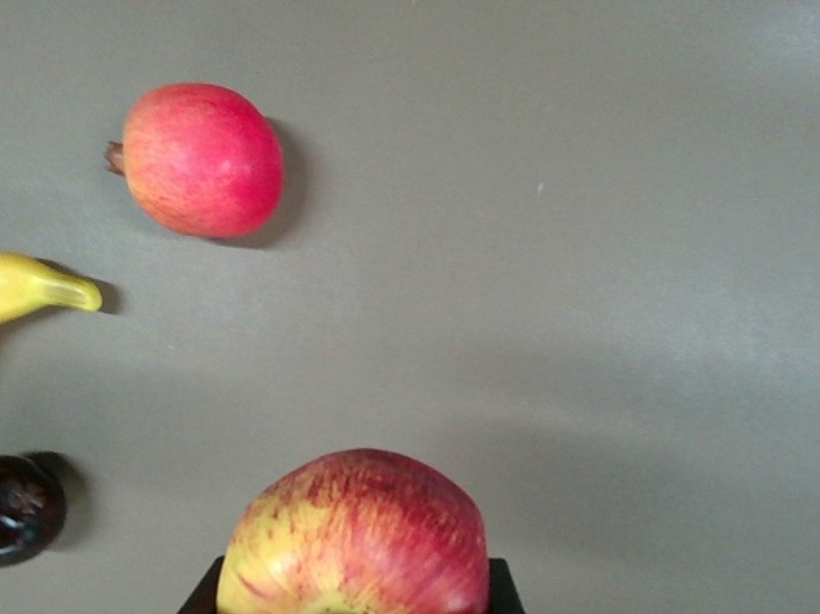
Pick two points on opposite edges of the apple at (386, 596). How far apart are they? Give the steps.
Real size: about 5.9 cm
Edge pixels: (217, 596), (487, 596)
Apparent size = 487 - 217 = 270 px
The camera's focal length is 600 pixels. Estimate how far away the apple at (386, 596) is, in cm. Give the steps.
Depth = focal length * real size / apparent size = 600 * 5.9 / 270 = 13.1 cm
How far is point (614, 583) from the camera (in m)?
0.37
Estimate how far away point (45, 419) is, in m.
0.36
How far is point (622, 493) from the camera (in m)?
0.36
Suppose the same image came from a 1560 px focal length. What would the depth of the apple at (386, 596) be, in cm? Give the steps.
Depth = focal length * real size / apparent size = 1560 * 5.9 / 270 = 34.1 cm
